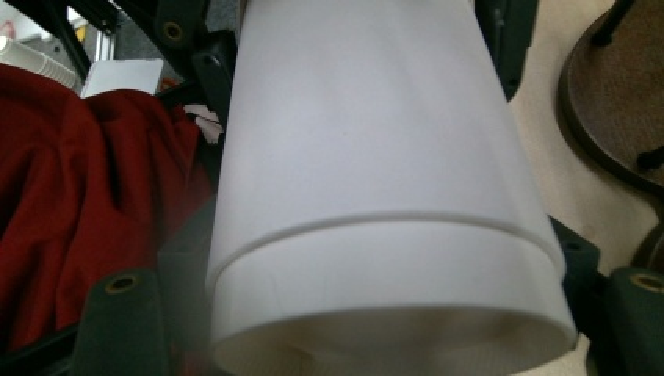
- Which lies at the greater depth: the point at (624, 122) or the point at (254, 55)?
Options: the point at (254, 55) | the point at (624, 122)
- the point at (624, 122)
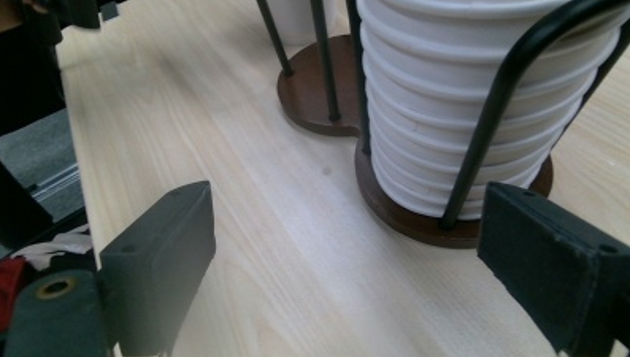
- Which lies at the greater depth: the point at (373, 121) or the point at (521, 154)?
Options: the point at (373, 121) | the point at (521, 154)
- the point at (373, 121)
